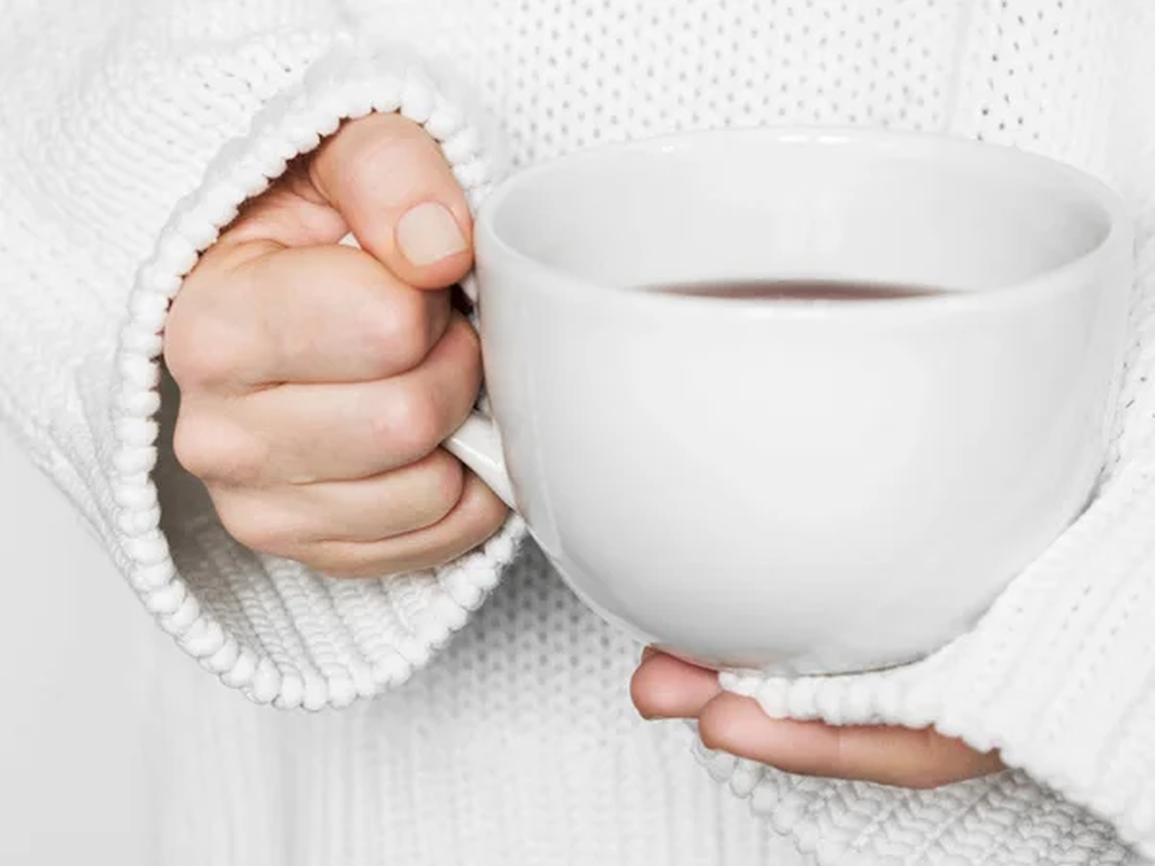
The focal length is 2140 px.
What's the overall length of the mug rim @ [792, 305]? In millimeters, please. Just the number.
127
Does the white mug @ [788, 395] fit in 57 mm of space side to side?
No
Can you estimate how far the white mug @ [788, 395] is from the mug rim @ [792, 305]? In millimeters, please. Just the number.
16
